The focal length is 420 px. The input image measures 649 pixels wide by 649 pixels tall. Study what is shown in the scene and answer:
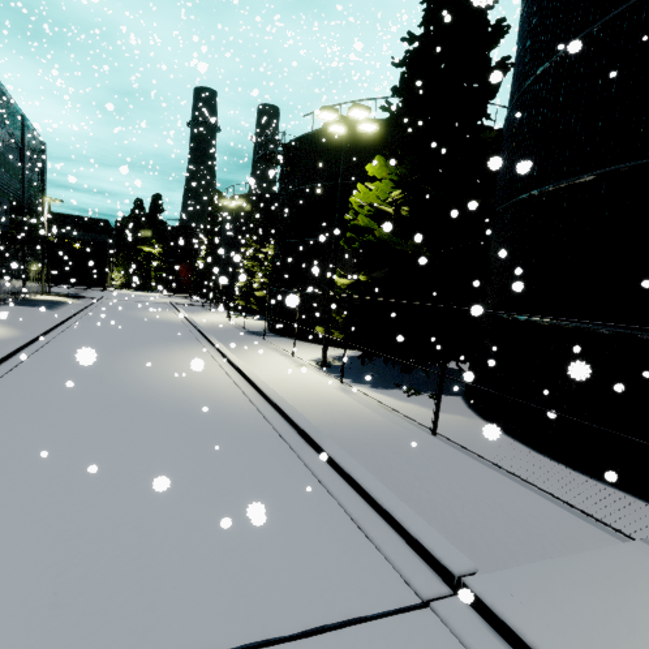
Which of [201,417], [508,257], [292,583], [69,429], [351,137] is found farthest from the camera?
[351,137]

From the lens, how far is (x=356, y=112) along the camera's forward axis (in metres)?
16.2

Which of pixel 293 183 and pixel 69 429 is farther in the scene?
pixel 293 183

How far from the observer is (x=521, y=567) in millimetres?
4842

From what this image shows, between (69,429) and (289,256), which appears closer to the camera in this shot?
(69,429)

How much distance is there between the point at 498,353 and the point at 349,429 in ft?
15.4

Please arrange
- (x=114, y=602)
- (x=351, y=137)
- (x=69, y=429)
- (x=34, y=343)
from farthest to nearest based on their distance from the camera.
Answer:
(x=351, y=137), (x=34, y=343), (x=69, y=429), (x=114, y=602)

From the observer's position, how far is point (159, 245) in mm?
71779

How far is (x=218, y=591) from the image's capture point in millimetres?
4237

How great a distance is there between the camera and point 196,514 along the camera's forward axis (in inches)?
222

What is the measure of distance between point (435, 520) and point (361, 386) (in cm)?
807

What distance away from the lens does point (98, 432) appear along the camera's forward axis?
27.0 ft

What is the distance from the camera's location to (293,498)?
641 cm

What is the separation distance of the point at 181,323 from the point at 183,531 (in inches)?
1019

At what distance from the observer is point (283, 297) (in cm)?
2707

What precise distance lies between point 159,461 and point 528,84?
13.0m

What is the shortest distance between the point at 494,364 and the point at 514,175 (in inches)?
209

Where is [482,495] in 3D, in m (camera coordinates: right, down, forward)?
(2.68, 2.92, 7.02)

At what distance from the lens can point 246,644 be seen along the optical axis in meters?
3.84

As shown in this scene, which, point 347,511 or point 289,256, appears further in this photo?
point 289,256

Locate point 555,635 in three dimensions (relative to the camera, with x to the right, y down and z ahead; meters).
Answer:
(2.15, 2.90, 3.78)

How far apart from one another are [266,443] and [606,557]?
5856 mm

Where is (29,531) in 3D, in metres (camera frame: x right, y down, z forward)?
(-3.65, 2.55, 4.87)
